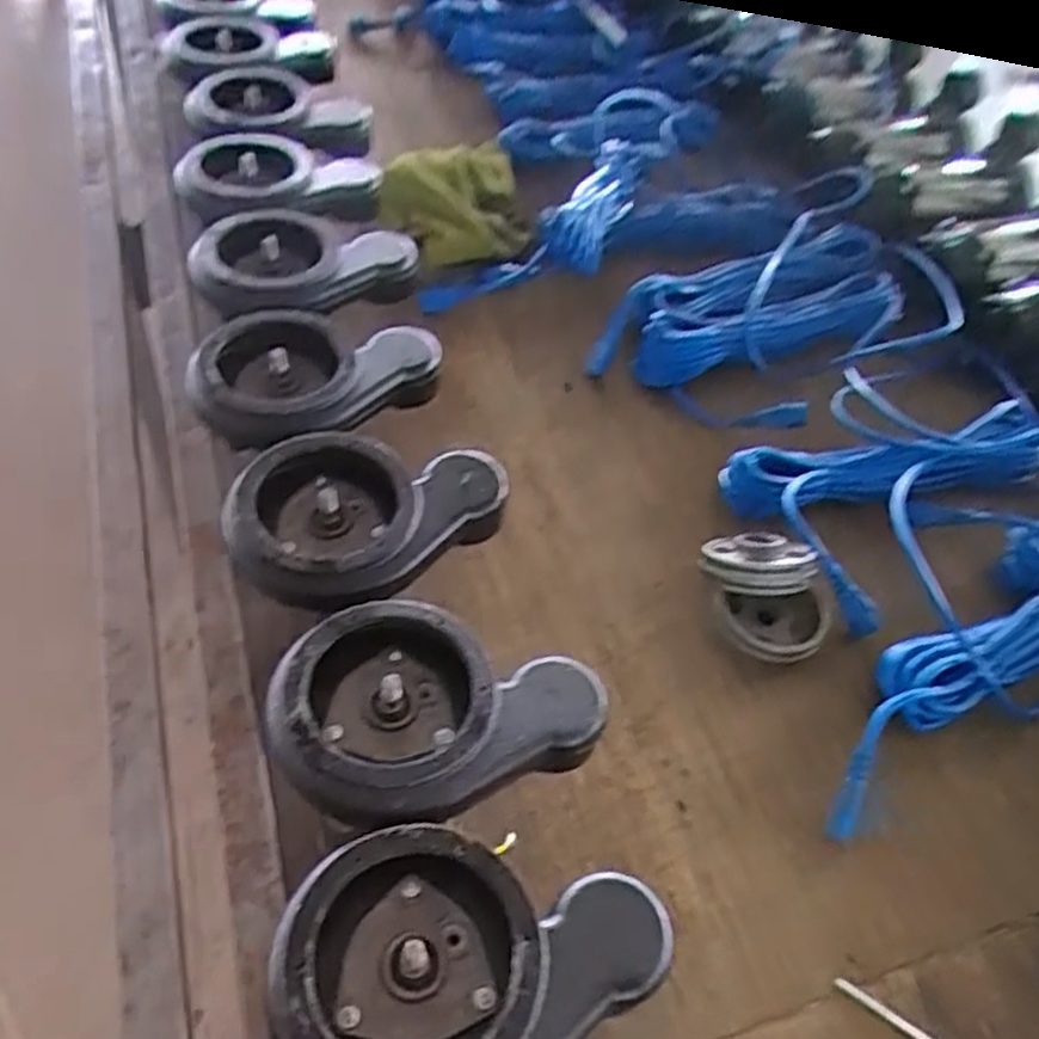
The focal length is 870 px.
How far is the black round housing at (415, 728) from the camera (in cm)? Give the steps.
Opposite edges: (263, 715), (607, 713)
Actual size: about 18.4 cm
Size in pixels = sqrt((607 - 263)^2 + (715 - 713)^2) = 344 px
Distance from the camera = focal length * actual size / size in pixels = 870 * 18.4 / 344 = 46.5 cm
